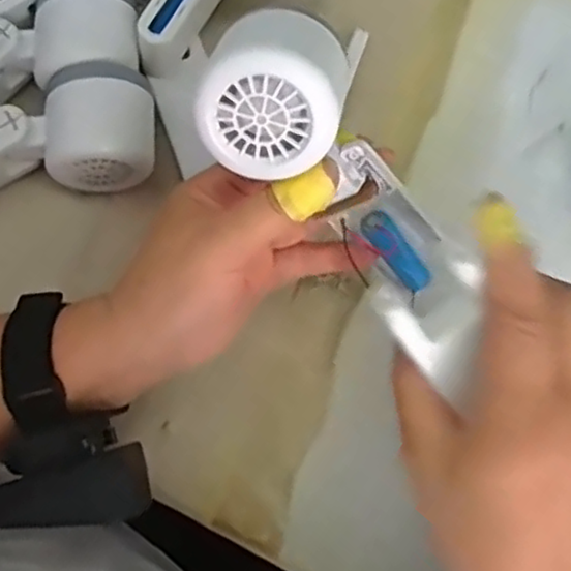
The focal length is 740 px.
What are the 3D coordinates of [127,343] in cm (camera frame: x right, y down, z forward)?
(-6.8, 2.5, 31.5)

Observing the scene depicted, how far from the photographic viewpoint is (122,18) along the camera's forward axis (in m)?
0.39

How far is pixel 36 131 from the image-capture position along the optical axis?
0.37 meters

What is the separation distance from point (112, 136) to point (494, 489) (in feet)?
0.77

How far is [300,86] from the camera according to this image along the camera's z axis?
0.27 meters

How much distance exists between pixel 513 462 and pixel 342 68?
157mm

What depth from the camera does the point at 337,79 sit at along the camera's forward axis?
11.76 inches

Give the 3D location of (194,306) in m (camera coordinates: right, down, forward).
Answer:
(-0.039, 0.009, 0.315)

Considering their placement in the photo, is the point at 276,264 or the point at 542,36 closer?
the point at 276,264

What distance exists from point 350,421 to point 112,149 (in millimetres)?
186

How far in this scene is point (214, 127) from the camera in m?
0.29

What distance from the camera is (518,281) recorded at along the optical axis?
0.27 m

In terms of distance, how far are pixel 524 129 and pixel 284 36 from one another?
216 mm

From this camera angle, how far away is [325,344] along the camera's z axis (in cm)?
40.8

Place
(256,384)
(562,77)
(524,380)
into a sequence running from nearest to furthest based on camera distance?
(524,380) < (256,384) < (562,77)

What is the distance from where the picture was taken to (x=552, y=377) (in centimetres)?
26.4

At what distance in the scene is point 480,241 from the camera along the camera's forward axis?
0.27 m

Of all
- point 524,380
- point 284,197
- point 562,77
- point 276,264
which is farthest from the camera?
point 562,77

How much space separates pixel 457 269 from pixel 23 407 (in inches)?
7.31

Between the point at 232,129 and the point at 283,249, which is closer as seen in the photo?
the point at 232,129

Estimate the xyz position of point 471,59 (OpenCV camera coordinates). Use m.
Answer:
(0.112, -0.138, 0.452)

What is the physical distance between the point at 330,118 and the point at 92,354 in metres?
0.14

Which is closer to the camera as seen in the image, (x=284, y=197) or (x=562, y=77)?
(x=284, y=197)
